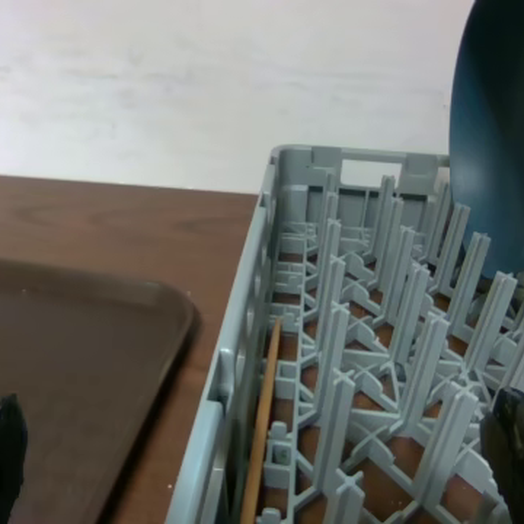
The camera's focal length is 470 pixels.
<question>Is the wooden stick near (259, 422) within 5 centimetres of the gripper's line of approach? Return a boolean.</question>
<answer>false</answer>
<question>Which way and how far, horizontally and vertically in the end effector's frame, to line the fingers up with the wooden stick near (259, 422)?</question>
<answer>0.6 centimetres to the right and 13.1 centimetres down</answer>
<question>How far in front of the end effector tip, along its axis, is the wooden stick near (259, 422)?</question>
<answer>14.1 centimetres</answer>
